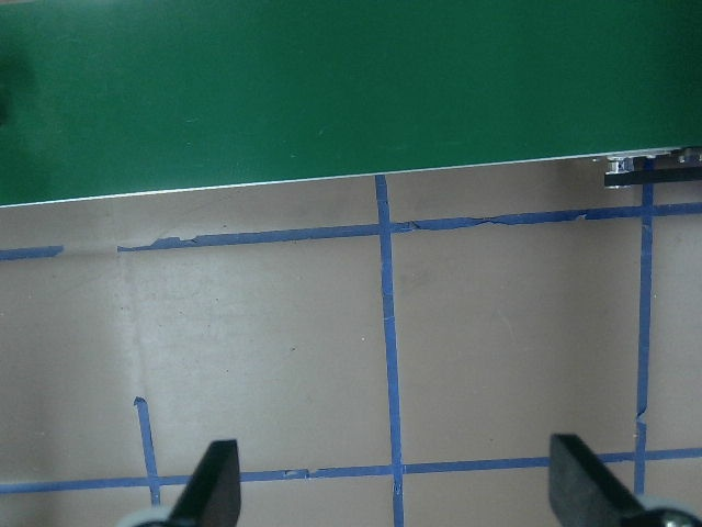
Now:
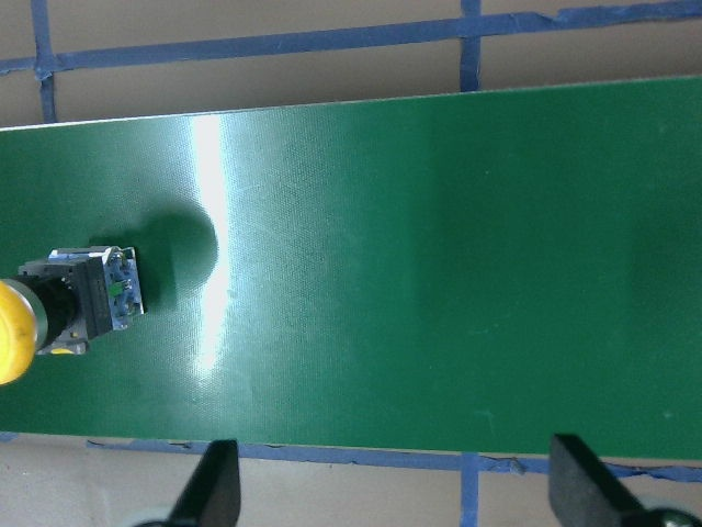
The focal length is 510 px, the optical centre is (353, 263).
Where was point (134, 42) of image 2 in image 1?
out of view
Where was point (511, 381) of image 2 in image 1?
[399, 126]
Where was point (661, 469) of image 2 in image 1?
[499, 217]
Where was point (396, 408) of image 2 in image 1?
[337, 150]
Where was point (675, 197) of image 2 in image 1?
[473, 17]
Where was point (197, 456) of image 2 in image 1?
[202, 247]
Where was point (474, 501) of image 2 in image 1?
[390, 254]
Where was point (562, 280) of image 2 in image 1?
[421, 66]
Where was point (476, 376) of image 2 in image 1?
[380, 125]
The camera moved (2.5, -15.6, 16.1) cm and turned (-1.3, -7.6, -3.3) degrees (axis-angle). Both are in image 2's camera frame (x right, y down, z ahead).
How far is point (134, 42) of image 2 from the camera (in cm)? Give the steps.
Same point in image 1: out of view, so can't triangulate
Depth by eye ≈ 28.4 cm
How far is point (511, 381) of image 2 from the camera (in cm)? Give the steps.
Same point in image 1: (399, 126)
Lens distortion: small
With the camera's turn undone = (399, 126) rotated by (1.3, 7.6, 3.3) degrees = (477, 115)
Shift in y = 115 − 381 = -266 px
Pixels from centre = 115 − 263 = -148 px
Depth = (focal length × move down − pixels from centre × move ahead) / shift = (510 × (-15.6) − (-148) × 16.1) / (-266) = (-7956 − (-2382.8)) / (-266) = -5573.2 / (-266) = 21.0 cm
